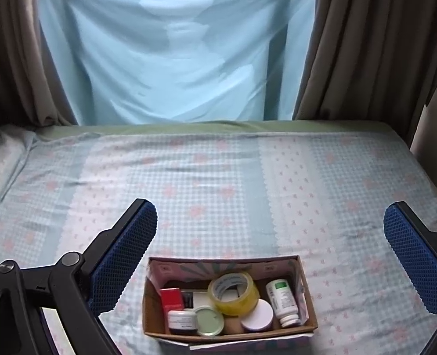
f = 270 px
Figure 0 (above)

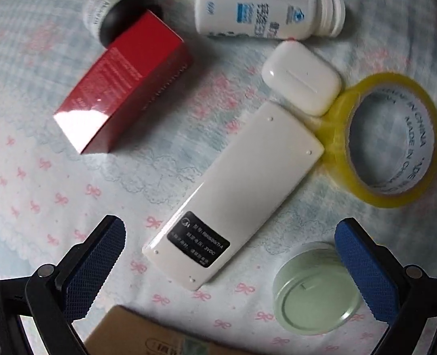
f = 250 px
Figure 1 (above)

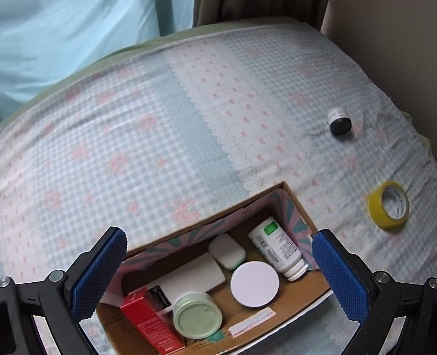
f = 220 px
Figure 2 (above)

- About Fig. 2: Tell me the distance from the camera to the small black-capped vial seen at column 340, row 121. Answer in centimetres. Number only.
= 41.6
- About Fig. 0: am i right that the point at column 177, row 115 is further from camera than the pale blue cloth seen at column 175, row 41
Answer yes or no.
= yes
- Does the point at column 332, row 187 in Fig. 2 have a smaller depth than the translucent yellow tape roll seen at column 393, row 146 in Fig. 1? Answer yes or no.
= no
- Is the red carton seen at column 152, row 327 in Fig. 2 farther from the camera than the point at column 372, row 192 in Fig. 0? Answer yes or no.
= no
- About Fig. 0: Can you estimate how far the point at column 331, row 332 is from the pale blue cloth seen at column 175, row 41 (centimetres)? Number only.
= 108.2
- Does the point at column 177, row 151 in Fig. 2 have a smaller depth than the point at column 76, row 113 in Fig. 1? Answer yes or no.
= no
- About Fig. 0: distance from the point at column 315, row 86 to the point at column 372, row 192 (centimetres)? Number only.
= 44.9
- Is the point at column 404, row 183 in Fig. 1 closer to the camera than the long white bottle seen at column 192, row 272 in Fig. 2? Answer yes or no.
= yes
